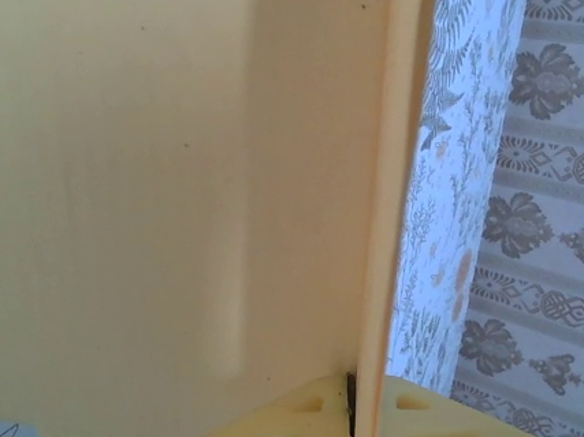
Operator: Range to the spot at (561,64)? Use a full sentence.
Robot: From the viewpoint of this photo, the spot at (561,64) is 0.454 metres away.
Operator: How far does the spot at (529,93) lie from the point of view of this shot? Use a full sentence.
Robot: In camera coordinates, the spot at (529,93) has a depth of 0.475 metres.
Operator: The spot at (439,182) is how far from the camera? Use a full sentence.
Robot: The estimated depth of the spot at (439,182) from the camera is 0.365 metres.
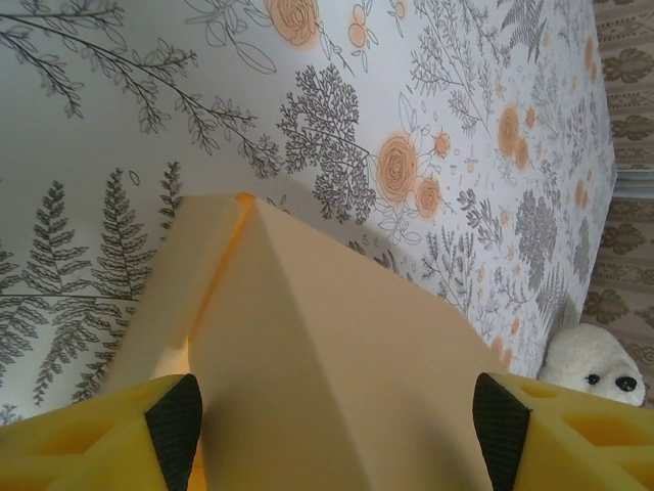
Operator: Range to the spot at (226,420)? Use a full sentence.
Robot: From the viewpoint of this photo, the spot at (226,420) is 0.089 metres away.
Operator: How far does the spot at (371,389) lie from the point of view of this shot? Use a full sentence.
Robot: In camera coordinates, the spot at (371,389) has a depth of 0.090 metres.
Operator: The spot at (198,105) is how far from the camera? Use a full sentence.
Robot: The estimated depth of the spot at (198,105) from the camera is 0.148 metres.
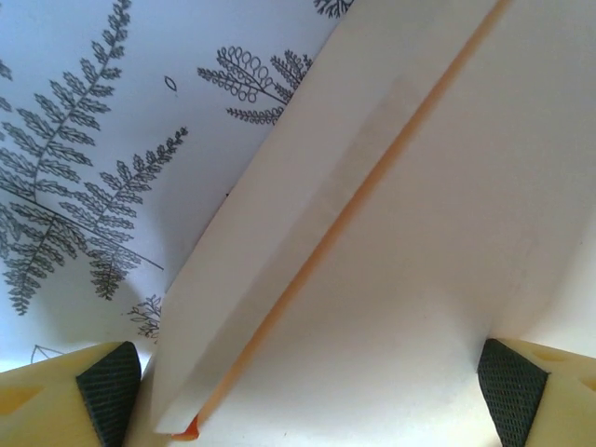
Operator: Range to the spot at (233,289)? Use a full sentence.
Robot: From the viewpoint of this photo, the spot at (233,289) is 0.065 metres away.
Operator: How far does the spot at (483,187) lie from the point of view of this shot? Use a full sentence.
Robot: In camera coordinates, the spot at (483,187) has a depth of 0.070 metres.
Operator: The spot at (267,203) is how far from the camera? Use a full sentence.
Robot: The estimated depth of the spot at (267,203) from the camera is 0.070 metres.
